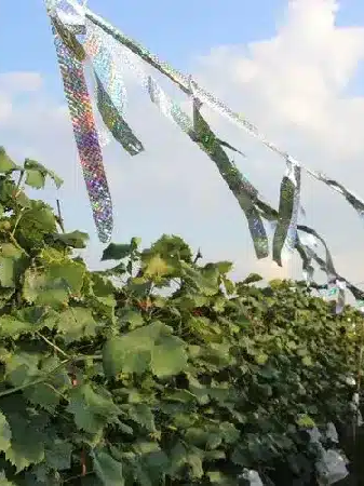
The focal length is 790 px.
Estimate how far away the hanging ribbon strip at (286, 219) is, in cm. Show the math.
Edges: (294, 163), (279, 266)
Actual size ≈ 33.1 cm
Apparent size = √((294 - 279)² + (266 - 163)²) = 104 px
Depth = focal length × actual size / apparent size = 790 × 33.1 / 104 = 251.4 cm
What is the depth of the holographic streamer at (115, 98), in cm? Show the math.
Edges: (89, 26), (130, 154)
Actual size ≈ 35.9 cm
Apparent size = √((130 - 89)² + (154 - 26)²) = 134 px
Depth = focal length × actual size / apparent size = 790 × 35.9 / 134 = 211.6 cm
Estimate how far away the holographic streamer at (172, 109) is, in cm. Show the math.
Edges: (146, 83), (191, 131)
Actual size ≈ 19.3 cm
Apparent size = √((191 - 146)² + (131 - 83)²) = 66 px
Depth = focal length × actual size / apparent size = 790 × 19.3 / 66 = 231.0 cm
